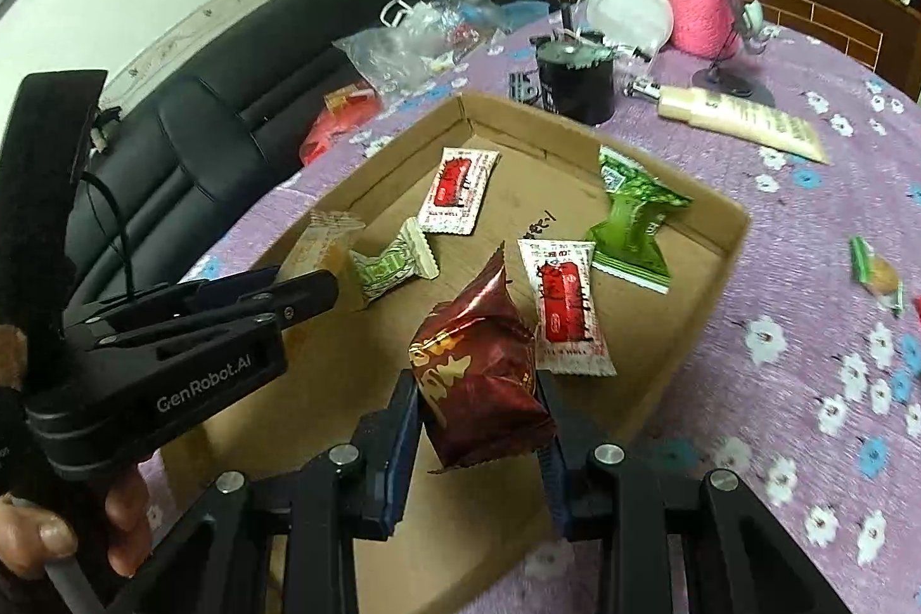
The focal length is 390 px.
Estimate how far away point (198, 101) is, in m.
0.759
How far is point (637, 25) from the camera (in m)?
0.276
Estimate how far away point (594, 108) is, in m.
0.257
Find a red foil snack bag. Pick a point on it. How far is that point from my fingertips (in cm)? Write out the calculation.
Where the fingertips would meet: at (478, 385), depth ≈ 12.9 cm
Red foil snack bag: at (471, 349), depth ≈ 9.8 cm
Ahead = object depth - fingertip depth = 9.8 - 12.9 = -3.1 cm
Right of the fingertips ≈ -0.2 cm
Down from the fingertips ≈ -1.8 cm
Straight-line distance = √(ahead² + right² + down²) = √((-3.1)² + (-0.2)² + (-1.8)²) = 3.6 cm
